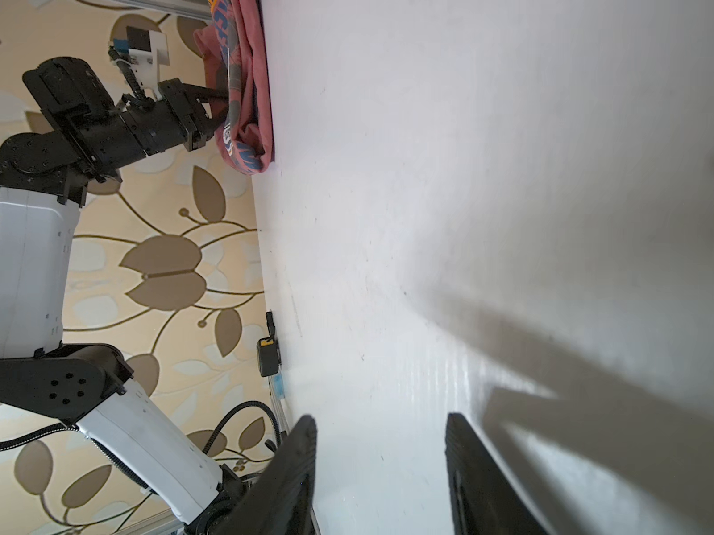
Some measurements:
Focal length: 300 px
- Tell me the distance between the camera and the spot at pixel (31, 40). Give it in mm. A rough figure will do. Return JSON.
- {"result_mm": 517}
- Please give distance of the spot at pixel (518, 38) from the spot at pixel (313, 52). Give it in mm. A rough figure will do. Return JSON.
- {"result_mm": 153}
- quick check: the spot at pixel (528, 302) or the spot at pixel (447, 372) closer to cam? Return JSON.
- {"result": "spot at pixel (528, 302)"}
- Depth comparison between the spot at pixel (518, 38) and the spot at pixel (313, 52): which is farther? Return JSON.
- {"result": "spot at pixel (313, 52)"}
- Please report the distance between the lens and the spot at pixel (187, 92). Give it in mm. A rough figure will do. Return JSON.
- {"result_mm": 445}
- What depth does the camera see the spot at pixel (528, 220) at, in mm? A rough figure will do. Return JSON.
- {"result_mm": 67}
- In three-dimensional space, how far apart are the spot at pixel (528, 302) and the spot at pixel (447, 372), in mm? A rough figure will do. Return JSON.
- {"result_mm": 45}
- How far do you reckon the spot at pixel (187, 92) is from the spot at pixel (31, 40), in mm? A rough figure will do. Return JSON.
- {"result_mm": 305}
